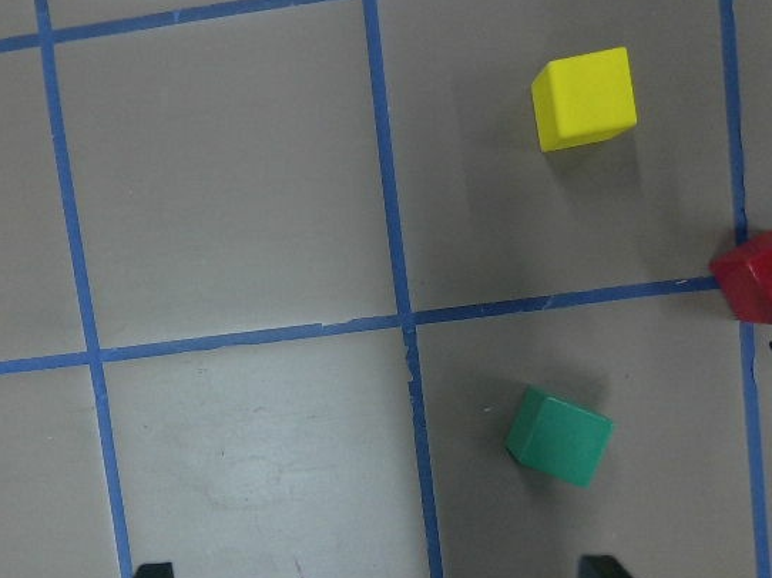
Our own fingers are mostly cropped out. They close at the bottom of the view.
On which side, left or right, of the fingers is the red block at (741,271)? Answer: right
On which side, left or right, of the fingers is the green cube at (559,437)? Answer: right
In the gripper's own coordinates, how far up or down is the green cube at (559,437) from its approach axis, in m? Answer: 0.041 down
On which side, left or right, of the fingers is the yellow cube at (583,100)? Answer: right
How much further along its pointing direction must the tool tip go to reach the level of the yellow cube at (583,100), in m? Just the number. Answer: 0.279
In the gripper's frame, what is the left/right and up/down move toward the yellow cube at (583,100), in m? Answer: 0.155 to the right; 0.180 up
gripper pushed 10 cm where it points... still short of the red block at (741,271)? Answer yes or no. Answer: yes
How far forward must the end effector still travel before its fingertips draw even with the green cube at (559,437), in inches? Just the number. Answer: 11.1
